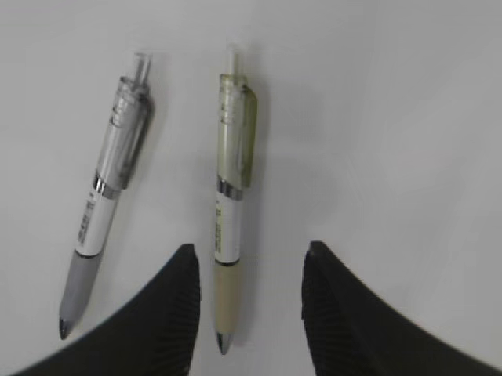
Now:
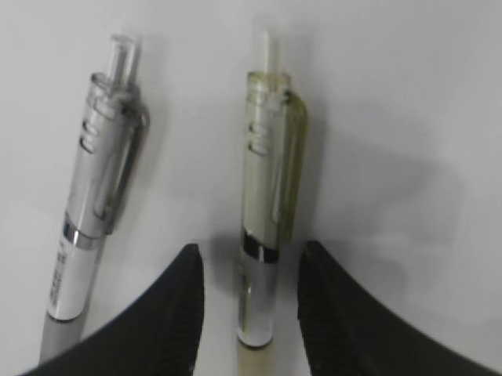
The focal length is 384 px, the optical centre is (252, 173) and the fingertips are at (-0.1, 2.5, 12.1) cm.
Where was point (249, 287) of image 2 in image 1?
[222, 218]
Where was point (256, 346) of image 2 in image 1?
[228, 263]
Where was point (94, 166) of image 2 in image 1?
[119, 137]
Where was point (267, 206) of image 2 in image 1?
[233, 159]
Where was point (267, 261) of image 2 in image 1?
[235, 199]
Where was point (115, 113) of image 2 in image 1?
[135, 101]
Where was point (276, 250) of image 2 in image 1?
[240, 191]
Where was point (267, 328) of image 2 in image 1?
[236, 249]
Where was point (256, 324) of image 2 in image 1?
[228, 246]
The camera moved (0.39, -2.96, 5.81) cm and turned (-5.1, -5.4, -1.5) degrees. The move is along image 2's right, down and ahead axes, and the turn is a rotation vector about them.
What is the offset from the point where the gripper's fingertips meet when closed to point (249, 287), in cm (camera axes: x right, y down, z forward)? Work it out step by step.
Match in image 1: (222, 218)
Lens distortion: small
Without the rotation = (222, 218) rotated by (5.1, 5.4, 1.5) degrees = (258, 183)
Shift in y = 183 - 287 = -104 px
Pixels from centre = 183 - 173 = 10 px
Depth = (focal length × move down - pixels from centre × move ahead) / shift = (384 × (-2.96) - 10 × 5.81) / (-104) = (-1136.64 - 58.1) / (-104) = -1194.74 / (-104) = 11.5 cm
Right of the camera = (x - centre x) × depth / focal length = (249 - 252) × 11.5 / 384 = -0.1 cm
Down from the camera = (y - centre y) × depth / focal length = (287 - 173) × 11.5 / 384 = 3.4 cm
Offset = (right, down, depth) - fingertips = (-0.1, 3.4, 11.5) - (-0.1, 2.5, 12.1) = (0.0, 0.9, -0.6) cm
Is that point where the fingertips would close? yes
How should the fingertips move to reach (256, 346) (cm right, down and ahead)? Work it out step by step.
Match in image 1: (228, 263)
Lens distortion: small
Without the rotation = (228, 263) rotated by (5.1, 5.4, 1.5) degrees = (262, 227)
Shift in y = 227 - 346 = -119 px
Pixels from centre = 227 - 173 = 54 px
Depth = (focal length × move down - pixels from centre × move ahead) / shift = (384 × (-2.96) - 54 × 5.81) / (-119) = (-1136.64 - 313.74) / (-119) = -1450.38 / (-119) = 12.2 cm
Right of the camera = (x - centre x) × depth / focal length = (256 - 252) × 12.2 / 384 = 0.1 cm
Down from the camera = (y - centre y) × depth / focal length = (346 - 173) × 12.2 / 384 = 5.5 cm
Offset = (right, down, depth) - fingertips = (0.1, 5.5, 12.2) - (-0.1, 2.5, 12.1) = (0.2, 3.0, 0.1) cm
Is that point where the fingertips would close? no
